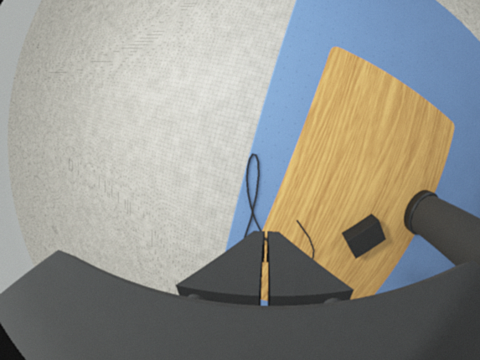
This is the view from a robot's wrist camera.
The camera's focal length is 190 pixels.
Q1. Is the box at pixel (x=364, y=235) inside 120 millimetres of the manipulator's finger tips? Reply YES or NO.
A1. NO

Q2. Is the spot at (x=357, y=149) inside 500 millimetres of the manipulator's finger tips? Reply YES or NO.
A2. YES

Q3. Is the spot at (x=385, y=50) inside 200 millimetres of the manipulator's finger tips? Reply YES or NO.
A3. NO

Q4. Is the spot at (x=367, y=213) inside 500 millimetres of the manipulator's finger tips? Reply YES or NO.
A4. YES

